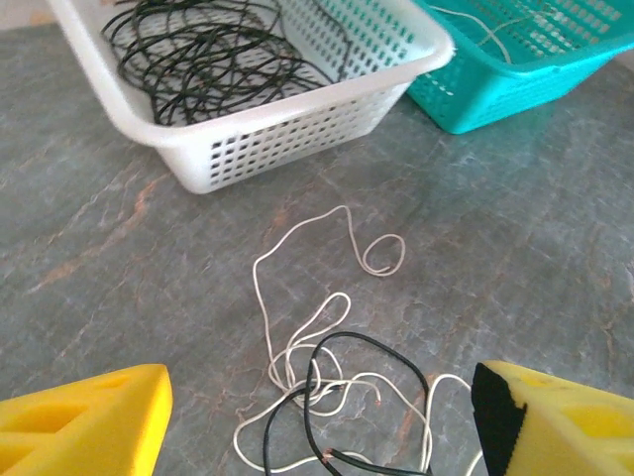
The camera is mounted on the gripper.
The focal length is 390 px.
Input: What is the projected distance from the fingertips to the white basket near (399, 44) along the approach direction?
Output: About 31.6 cm, forward only.
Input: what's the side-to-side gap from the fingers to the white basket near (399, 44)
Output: Approximately 7.1 cm right.
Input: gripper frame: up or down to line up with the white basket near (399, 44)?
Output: Move the gripper up.
